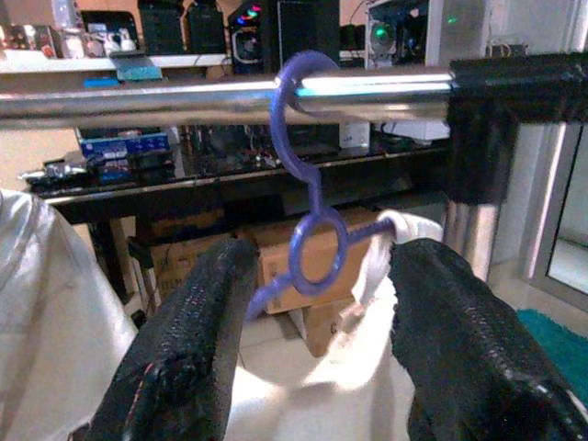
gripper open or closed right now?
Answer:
Open
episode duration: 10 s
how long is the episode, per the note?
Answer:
10 s
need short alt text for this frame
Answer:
Wrist-camera view of a purple hanger on a metal clothes rail in a cluttered room.
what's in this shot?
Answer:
A purple hanger hooked on a metal rail with white fabric on one side, seen between two black gripper fingers, with a dark desk, cardboard boxes and computer gear behind.
Tell me the depth offset from the surface at (x=431, y=85) to the surface at (x=146, y=100). Use centimeters.
Answer:
Around 2.8 cm, I think.
Does the surface at (x=48, y=219) sit beyond the 70 cm mark from the camera?
Answer:
No.
So how far is the surface at (x=106, y=145) from the point located at (x=514, y=88), in centimeters?
Answer:
Approximately 130.0 cm.
am i right that the point located at (x=514, y=88) is further from camera than the surface at (x=106, y=145)
Answer:
No.
